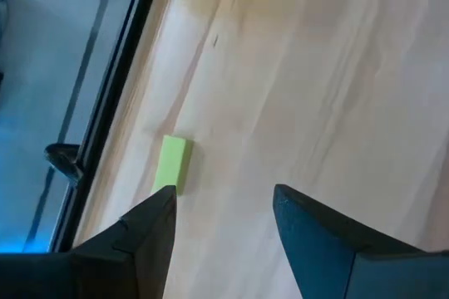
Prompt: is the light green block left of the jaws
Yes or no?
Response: Yes.

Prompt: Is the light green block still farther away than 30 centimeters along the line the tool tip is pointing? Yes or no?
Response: No.

